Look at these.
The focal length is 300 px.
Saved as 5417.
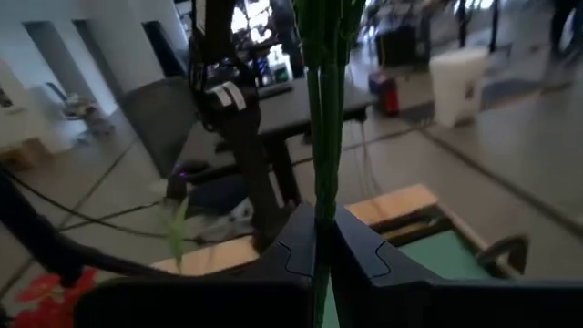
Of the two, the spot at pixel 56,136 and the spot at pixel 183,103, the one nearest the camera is the spot at pixel 183,103.
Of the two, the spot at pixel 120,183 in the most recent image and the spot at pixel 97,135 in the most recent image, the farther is the spot at pixel 97,135 in the most recent image.
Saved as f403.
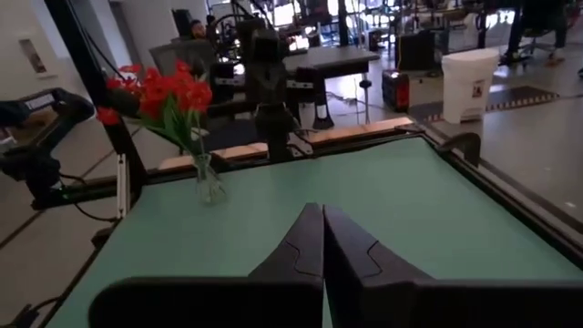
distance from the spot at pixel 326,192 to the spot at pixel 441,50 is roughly sixteen feet
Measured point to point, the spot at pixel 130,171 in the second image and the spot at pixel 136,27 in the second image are seventeen feet apart.
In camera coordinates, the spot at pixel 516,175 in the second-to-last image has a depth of seven feet.
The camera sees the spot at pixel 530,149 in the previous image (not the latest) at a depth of seven feet.
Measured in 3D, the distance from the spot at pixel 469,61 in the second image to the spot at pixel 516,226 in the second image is nine feet.
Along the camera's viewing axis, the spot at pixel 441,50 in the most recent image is fifteen feet out.
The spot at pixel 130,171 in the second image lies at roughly two feet from the camera.
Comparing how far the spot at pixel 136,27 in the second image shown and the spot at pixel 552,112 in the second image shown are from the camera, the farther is the spot at pixel 136,27 in the second image shown.
